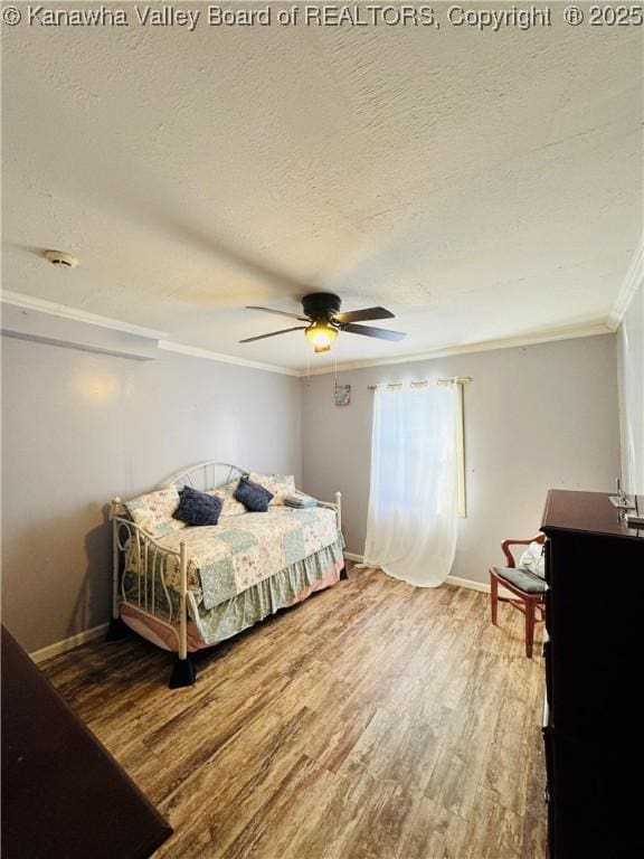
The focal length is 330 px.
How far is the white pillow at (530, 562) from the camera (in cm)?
263.1
